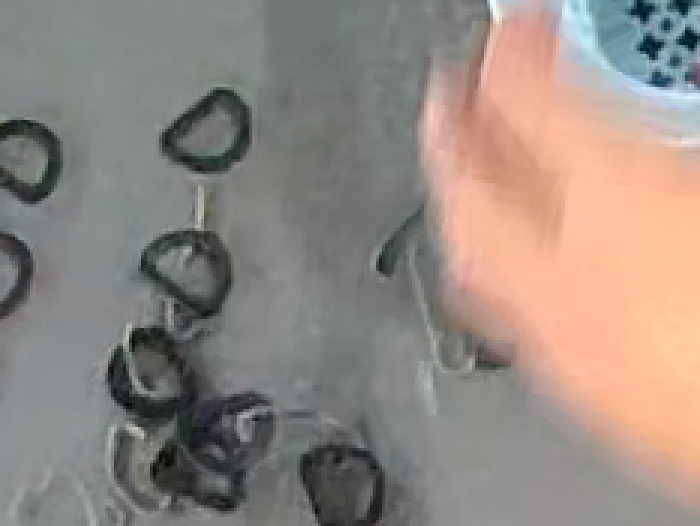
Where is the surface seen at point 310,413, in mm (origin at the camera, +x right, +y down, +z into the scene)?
(-12, 45, 519)

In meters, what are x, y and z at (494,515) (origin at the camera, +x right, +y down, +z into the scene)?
(0.043, 0.075, 0.504)

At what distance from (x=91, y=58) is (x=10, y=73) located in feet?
0.09

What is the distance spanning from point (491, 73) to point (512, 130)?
1.5cm

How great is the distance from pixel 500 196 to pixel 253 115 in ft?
0.78

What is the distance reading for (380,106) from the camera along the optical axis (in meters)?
0.56

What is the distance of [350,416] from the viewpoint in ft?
1.70

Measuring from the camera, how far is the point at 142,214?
1.788 ft

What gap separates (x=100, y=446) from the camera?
0.52 meters

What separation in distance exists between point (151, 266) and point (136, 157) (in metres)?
0.04

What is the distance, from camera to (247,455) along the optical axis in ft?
1.69

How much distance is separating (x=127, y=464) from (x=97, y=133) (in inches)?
4.40

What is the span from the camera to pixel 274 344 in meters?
0.53

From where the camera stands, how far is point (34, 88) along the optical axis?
0.57 metres

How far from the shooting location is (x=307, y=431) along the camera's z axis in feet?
1.70

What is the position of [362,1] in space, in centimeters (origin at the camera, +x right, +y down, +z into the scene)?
(0.4, -8.7, 57.6)

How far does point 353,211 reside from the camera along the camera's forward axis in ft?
1.78
